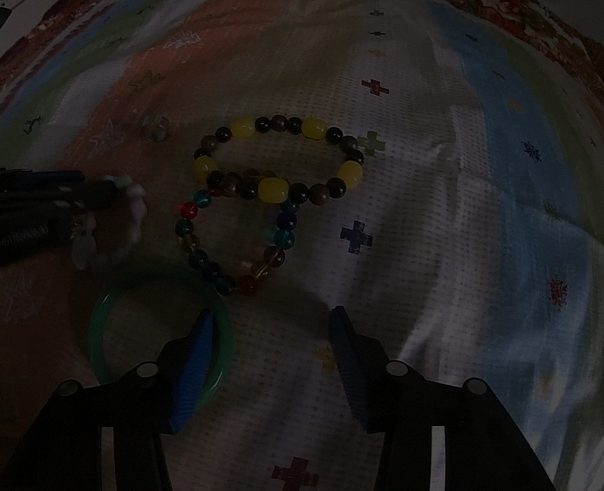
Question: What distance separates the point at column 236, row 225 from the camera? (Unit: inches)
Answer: 5.3

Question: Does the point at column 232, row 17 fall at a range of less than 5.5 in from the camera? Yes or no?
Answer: No.

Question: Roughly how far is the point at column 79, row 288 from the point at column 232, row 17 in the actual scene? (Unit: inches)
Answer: 12.1

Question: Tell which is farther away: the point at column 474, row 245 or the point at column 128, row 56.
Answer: point at column 128, row 56

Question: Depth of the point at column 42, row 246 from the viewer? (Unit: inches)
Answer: 2.8

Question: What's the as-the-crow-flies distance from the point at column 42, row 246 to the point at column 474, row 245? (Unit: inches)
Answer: 7.8

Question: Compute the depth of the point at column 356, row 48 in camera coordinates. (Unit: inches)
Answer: 7.8

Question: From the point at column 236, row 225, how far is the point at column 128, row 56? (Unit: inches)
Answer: 10.0

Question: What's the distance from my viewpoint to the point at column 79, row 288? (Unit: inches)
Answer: 4.6

